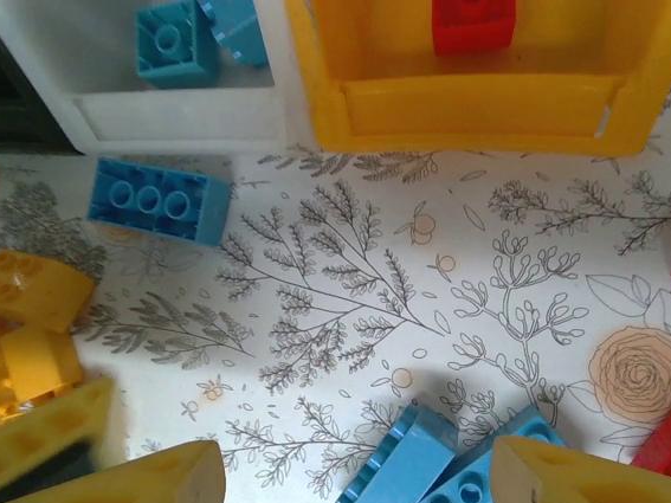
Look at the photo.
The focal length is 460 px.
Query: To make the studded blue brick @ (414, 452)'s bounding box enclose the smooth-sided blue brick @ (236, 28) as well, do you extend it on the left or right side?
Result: left
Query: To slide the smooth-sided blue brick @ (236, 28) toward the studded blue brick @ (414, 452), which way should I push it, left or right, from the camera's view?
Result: right
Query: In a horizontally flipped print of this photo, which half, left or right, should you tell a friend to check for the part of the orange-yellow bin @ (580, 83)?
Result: left
